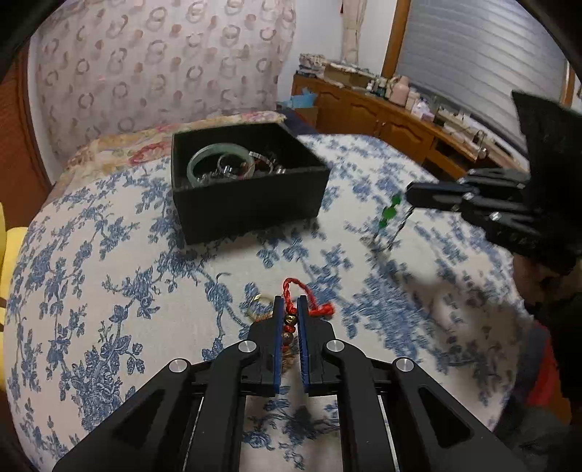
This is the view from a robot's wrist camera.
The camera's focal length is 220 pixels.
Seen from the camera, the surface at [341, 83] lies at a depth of 1378 mm.
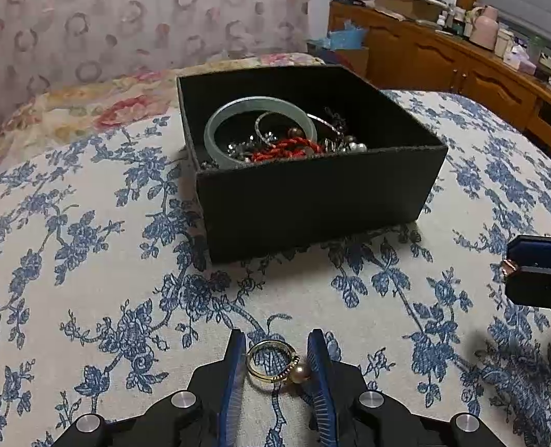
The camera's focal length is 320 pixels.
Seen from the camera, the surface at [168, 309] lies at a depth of 139 mm.
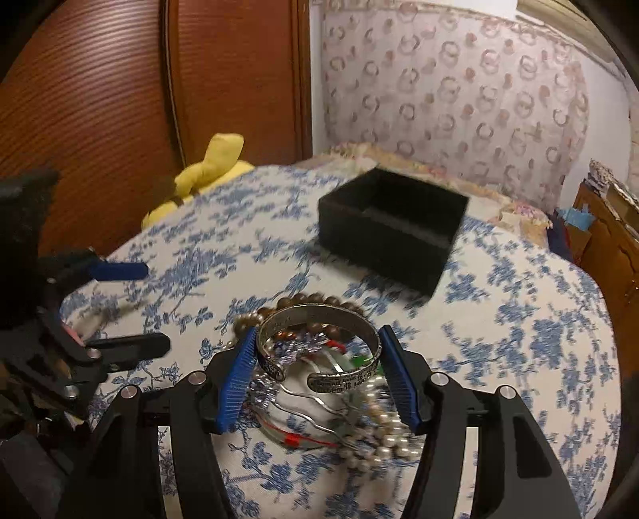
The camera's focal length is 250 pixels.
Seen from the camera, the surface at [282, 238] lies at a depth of 277 mm.
